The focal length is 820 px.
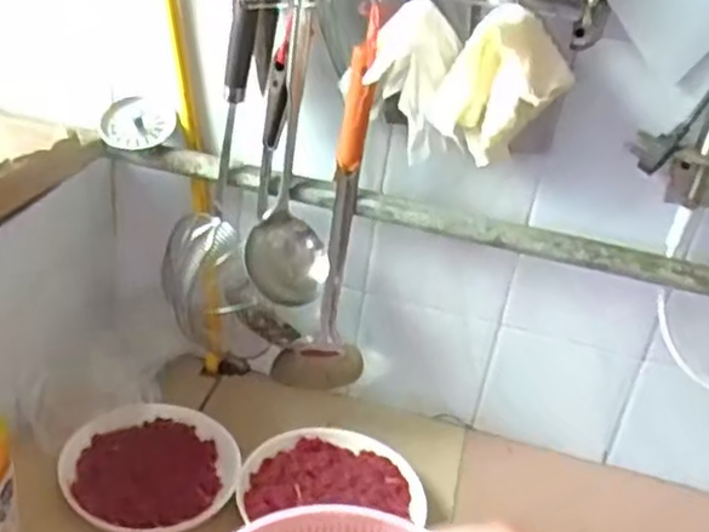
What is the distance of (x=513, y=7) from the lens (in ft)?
2.161

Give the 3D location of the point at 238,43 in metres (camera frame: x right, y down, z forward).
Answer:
(-0.105, -0.202, 0.734)

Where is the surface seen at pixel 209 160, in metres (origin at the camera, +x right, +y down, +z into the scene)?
(-0.143, -0.104, 0.798)

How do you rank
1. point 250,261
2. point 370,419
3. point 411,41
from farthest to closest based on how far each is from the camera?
point 370,419, point 250,261, point 411,41

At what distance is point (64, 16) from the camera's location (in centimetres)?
80.8

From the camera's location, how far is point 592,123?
74.9cm

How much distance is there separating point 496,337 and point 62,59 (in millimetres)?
546

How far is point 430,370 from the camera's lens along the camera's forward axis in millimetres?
929

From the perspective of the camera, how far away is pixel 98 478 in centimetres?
77.6

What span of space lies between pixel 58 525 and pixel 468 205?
0.491 metres

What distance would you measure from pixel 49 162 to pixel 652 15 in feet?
1.737

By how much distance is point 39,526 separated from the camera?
715mm

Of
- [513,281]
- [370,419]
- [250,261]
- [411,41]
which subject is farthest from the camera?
[370,419]

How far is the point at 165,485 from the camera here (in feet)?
2.588

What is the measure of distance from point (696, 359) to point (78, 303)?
0.660m

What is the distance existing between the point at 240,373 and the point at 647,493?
0.470 meters

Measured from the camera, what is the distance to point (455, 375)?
3.033ft

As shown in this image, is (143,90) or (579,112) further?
(143,90)

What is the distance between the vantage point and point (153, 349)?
3.014 ft

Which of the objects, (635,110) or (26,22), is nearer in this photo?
(635,110)

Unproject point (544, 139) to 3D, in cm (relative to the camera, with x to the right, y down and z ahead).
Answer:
(17.8, -11.8, 77.4)

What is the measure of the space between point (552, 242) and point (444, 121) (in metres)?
0.151

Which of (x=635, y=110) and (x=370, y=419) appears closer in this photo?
(x=635, y=110)
